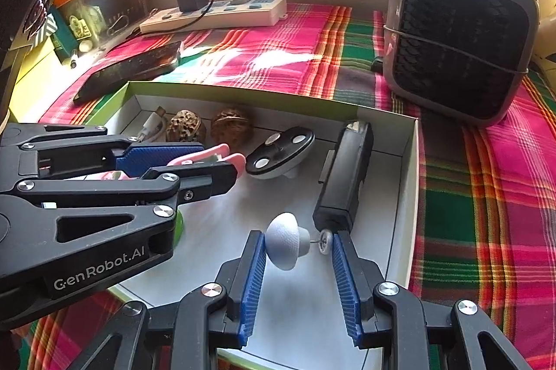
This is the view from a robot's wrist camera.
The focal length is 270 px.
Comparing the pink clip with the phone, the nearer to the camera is the pink clip.
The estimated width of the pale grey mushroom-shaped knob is 0.020 m.
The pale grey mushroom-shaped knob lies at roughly 0.108 m from the camera.
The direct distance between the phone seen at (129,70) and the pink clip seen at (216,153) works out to 0.228 m.
